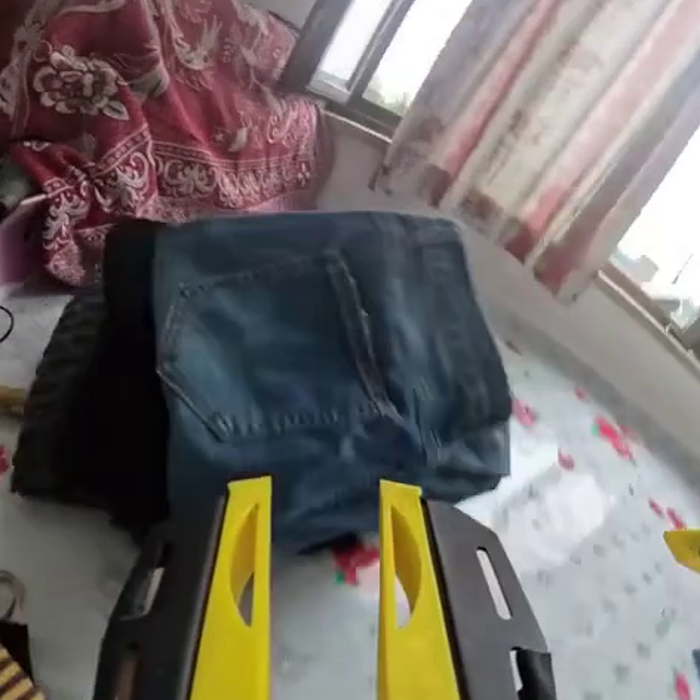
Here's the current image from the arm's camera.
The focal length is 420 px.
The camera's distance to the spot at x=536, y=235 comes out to 1366 millimeters.
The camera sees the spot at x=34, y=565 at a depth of 292 millimeters.
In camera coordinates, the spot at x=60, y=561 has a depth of 309 millimeters.
